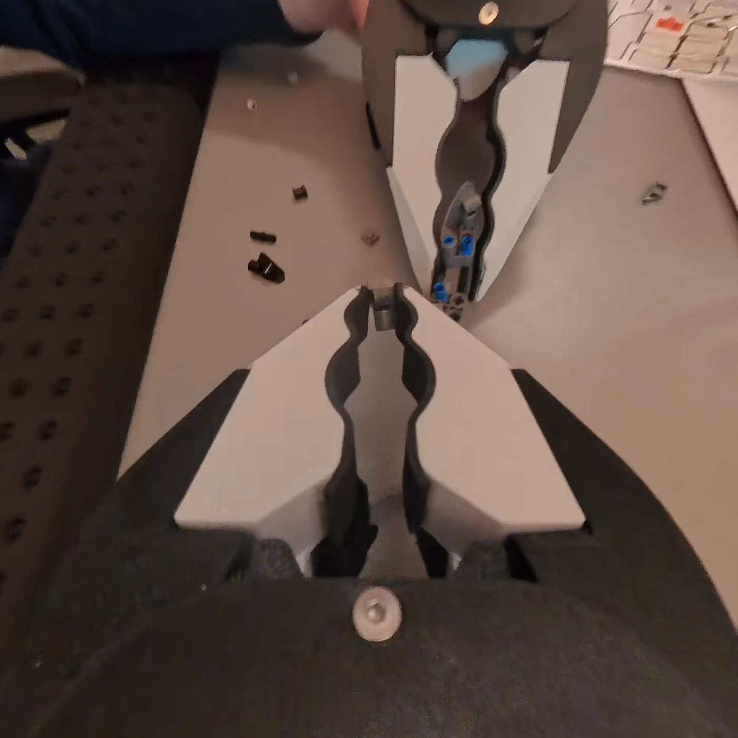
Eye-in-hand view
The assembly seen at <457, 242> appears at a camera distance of 18.2 cm.
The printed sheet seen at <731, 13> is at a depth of 24.5 cm.
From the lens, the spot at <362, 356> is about 21.7 cm away.
